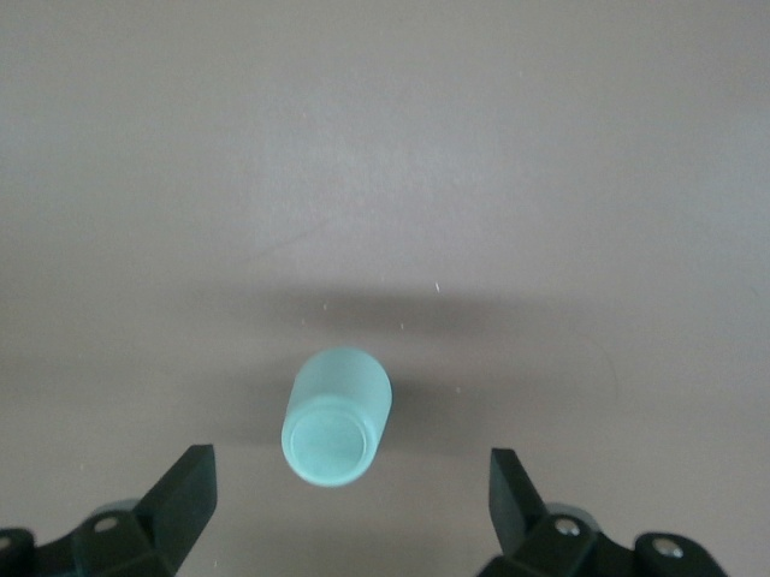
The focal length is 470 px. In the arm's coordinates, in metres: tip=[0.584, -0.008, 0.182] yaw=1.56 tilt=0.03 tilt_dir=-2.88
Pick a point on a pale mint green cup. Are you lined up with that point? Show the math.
Pale mint green cup: pixel (336, 415)
Spot straight below the gripper: (373, 348)
Gap right in the picture ≈ -0.019 m
Gap up in the picture ≈ -0.020 m
Picture right, in the arm's axes = (cos(yaw), sin(yaw)) = (cos(1.56), sin(1.56)) = (0.011, 1.000)
Picture up, in the arm's axes = (-sin(yaw), cos(yaw)) = (-1.000, 0.011)
Move = gap right · picture right + gap up · picture up = -0.019 · (0.011, 1.000) + (-0.020) · (-1.000, 0.011) = (0.020, -0.019) m
New position = tip + move = (0.584, -0.008) + (0.020, -0.019) = (0.604, -0.027) m
Distance to move = √(0.020² + (-0.019)²) = 0.028 m
Lined up (within 0.02 m)? 0.028 ≥ 0.02, so no
